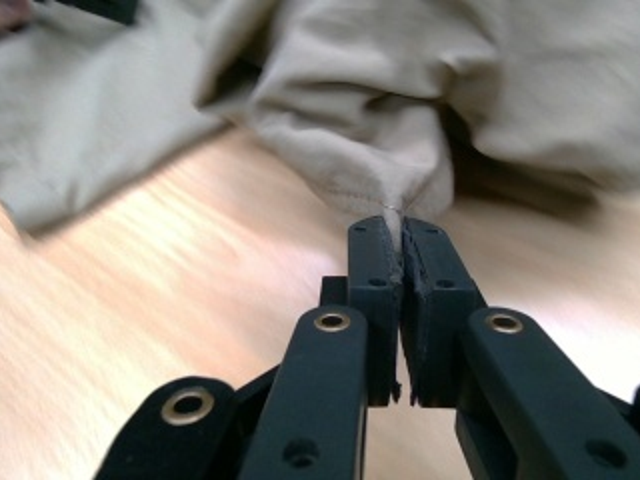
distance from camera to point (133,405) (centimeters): 15.7
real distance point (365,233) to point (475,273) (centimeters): 8.5
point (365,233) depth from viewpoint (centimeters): 10.2
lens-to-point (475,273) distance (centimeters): 16.9
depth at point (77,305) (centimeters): 18.6
